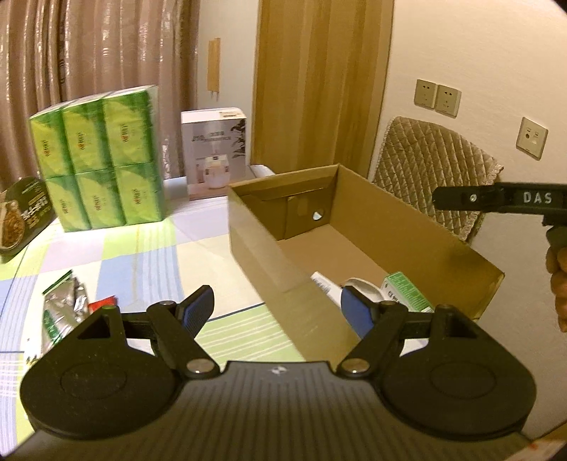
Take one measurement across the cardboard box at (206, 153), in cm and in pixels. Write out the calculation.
Actual size ≈ 13.2 cm
Endpoints: (183, 155), (245, 150)
Size in pixels = √((245 - 183)² + (155 - 150)²) = 62 px
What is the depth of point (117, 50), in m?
0.938
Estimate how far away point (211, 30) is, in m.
0.870
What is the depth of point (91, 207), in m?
0.433
